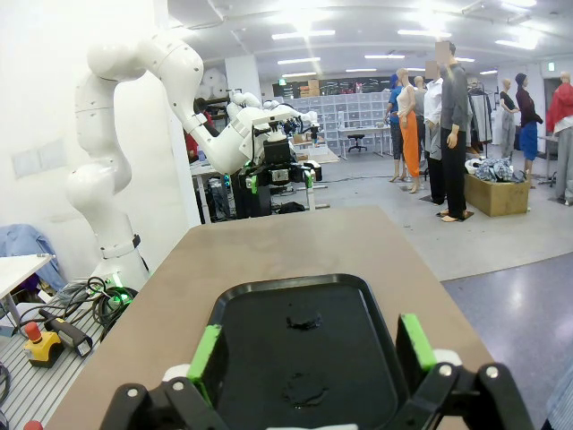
Give the depth of the black tray @ (295,288) relative to the camera. Report lengths in m. Leave out the unit.

0.55

Give the depth of the point at (406,227) relative to the camera. Report lengths in m. Leave out the unit.

3.00

Give the depth of the point at (517,53) relative to the camera. Report lengths in m. Leave out the unit.

4.46

Give the depth of the point at (260,362) relative to the camera. Report lengths in m. Leave out the unit.

0.39

Give the depth of the point at (369,59) relative to the camera. Report lengths in m. Leave out the unit.

5.26

